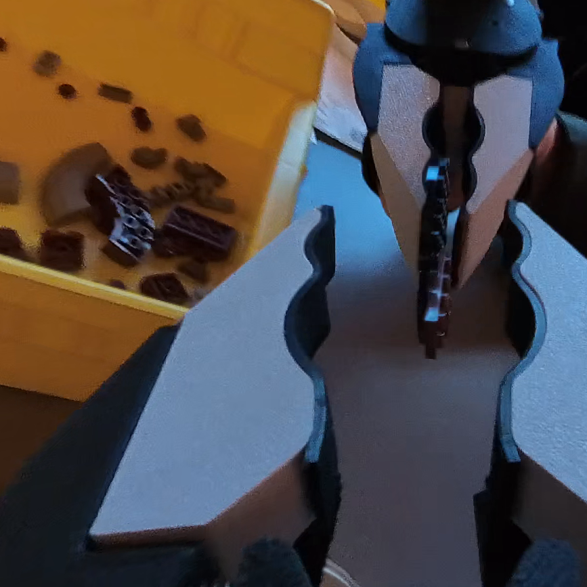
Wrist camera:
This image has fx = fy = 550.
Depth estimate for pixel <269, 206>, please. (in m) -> 0.269
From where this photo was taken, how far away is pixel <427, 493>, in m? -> 0.274
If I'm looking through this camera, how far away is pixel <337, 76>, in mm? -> 421
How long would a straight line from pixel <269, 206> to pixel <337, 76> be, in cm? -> 20.4
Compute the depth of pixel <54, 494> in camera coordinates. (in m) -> 0.078
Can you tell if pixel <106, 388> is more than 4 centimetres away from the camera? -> yes
